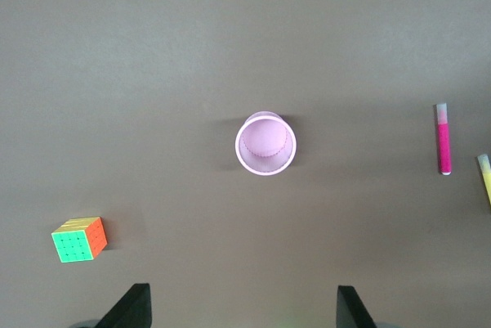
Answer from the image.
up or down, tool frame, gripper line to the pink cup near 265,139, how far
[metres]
0.109 m up
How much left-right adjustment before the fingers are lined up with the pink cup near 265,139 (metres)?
0.013 m right
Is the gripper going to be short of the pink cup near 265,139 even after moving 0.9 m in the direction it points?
no
